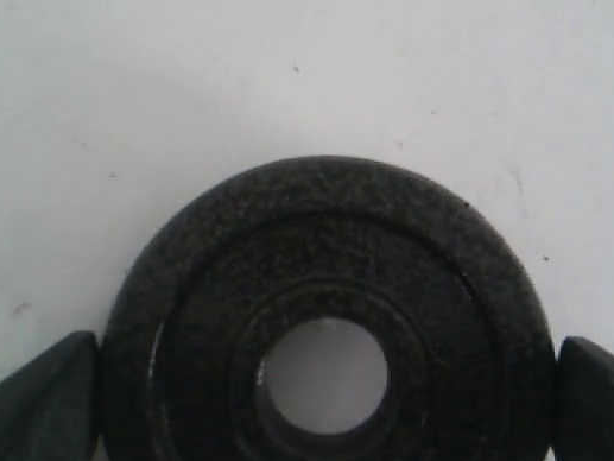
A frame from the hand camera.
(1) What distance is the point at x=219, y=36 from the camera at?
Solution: approximately 12.8cm
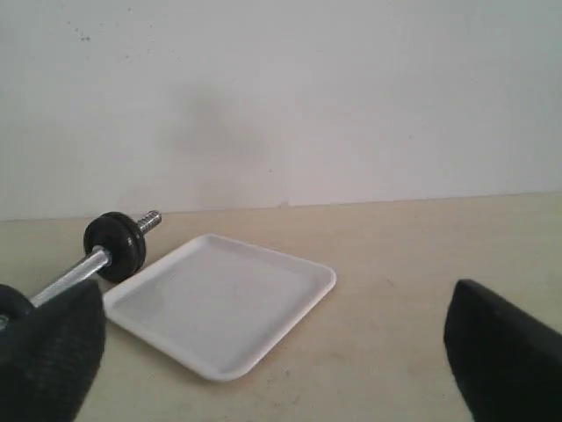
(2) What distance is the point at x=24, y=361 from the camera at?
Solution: approximately 8.5cm
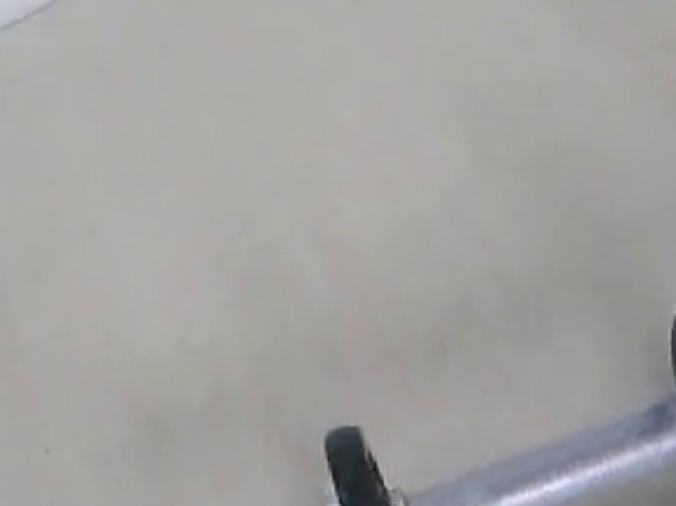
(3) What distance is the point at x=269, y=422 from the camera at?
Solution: approximately 57.1cm
